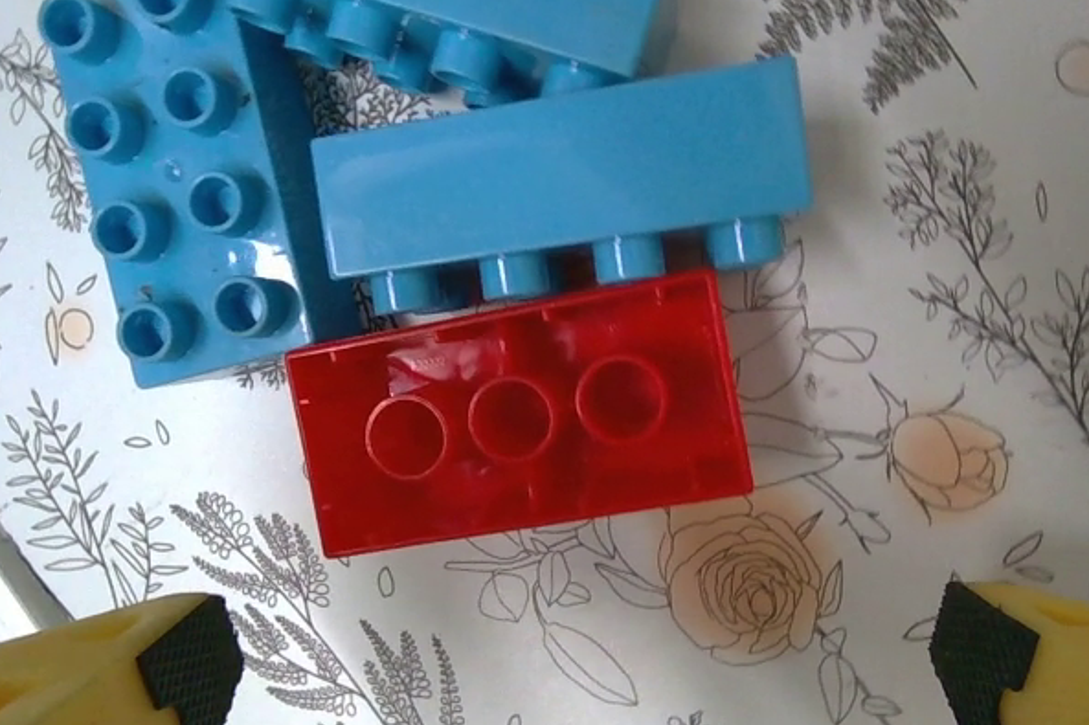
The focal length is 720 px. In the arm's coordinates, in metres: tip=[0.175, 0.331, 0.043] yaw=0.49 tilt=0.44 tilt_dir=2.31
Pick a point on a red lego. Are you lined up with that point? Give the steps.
Red lego: at (584, 404)
Where the gripper would land: (604, 553)
Gap right in the image ~ 0.000 m
Gap up in the image ~ 0.028 m
Image right, in the arm's axes = (cos(yaw), sin(yaw)) = (cos(0.49), sin(0.49)) = (0.882, 0.471)
Image up, in the arm's axes = (-sin(yaw), cos(yaw)) = (-0.471, 0.882)
Move = gap right * image right + gap up * image up = 0.000 * (0.882, 0.471) + 0.028 * (-0.471, 0.882) = (-0.013, 0.025) m
New position = tip + move = (0.175, 0.331) + (-0.013, 0.025) = (0.162, 0.356) m
Distance to move = sqrt((-0.013)**2 + 0.025**2) = 0.028 m
Lined up (within 0.02 m)? 0.028 >= 0.02, so no
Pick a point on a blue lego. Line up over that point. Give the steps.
Blue lego: at (190, 129)
Where the gripper would land: (604, 553)
Gap right in the image ~ -0.058 m
Gap up in the image ~ 0.070 m
Image right, in the arm's axes = (cos(yaw), sin(yaw)) = (cos(0.49), sin(0.49)) = (0.882, 0.471)
Image up, in the arm's axes = (-sin(yaw), cos(yaw)) = (-0.471, 0.882)
Move = gap right * image right + gap up * image up = -0.058 * (0.882, 0.471) + 0.070 * (-0.471, 0.882) = (-0.084, 0.034) m
New position = tip + move = (0.175, 0.331) + (-0.084, 0.034) = (0.091, 0.365) m
Distance to move = sqrt((-0.084)**2 + 0.034**2) = 0.091 m
Lined up to begin with (within 0.02 m)? 0.091 >= 0.02, so no
